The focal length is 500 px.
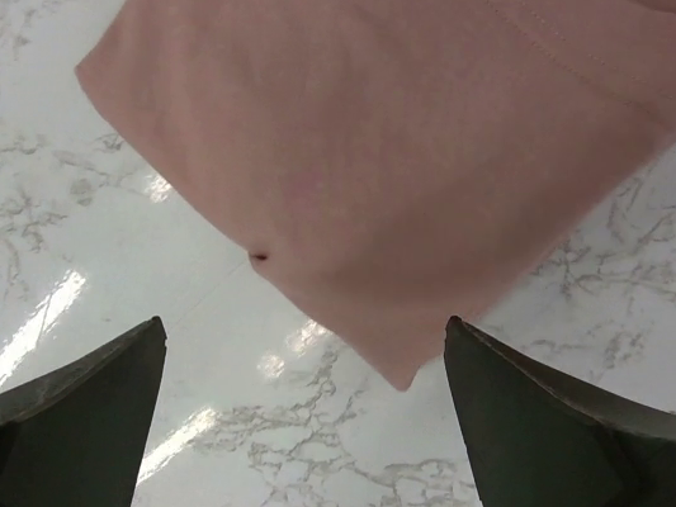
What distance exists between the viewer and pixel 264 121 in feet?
0.63

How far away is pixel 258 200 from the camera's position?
0.642 feet

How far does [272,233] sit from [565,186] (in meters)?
0.11

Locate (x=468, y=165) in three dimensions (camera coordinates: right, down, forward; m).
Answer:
(0.046, -0.031, 0.181)

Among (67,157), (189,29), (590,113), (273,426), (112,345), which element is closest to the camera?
(112,345)

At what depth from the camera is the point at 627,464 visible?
6.6 centimetres

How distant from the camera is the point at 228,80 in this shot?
7.77 inches

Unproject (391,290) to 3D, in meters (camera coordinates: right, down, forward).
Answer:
(0.021, 0.015, 0.197)

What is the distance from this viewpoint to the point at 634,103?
6.64 inches

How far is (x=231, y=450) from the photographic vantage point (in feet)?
0.86

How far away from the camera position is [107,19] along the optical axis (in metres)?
0.21

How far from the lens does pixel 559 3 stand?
0.17m

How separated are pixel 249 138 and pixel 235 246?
5.7cm

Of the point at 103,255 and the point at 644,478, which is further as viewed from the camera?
the point at 103,255

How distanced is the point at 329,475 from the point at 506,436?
17.5 cm

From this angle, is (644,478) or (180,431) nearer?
(644,478)

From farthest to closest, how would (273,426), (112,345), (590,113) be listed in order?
1. (273,426)
2. (590,113)
3. (112,345)

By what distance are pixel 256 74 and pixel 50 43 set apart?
10.6cm

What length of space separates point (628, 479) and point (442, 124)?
0.441 ft

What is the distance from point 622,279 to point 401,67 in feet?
0.41

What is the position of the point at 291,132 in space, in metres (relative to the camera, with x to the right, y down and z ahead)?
(-0.018, -0.046, 0.188)

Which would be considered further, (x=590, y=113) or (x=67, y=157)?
(x=67, y=157)

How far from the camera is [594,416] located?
7.9 centimetres
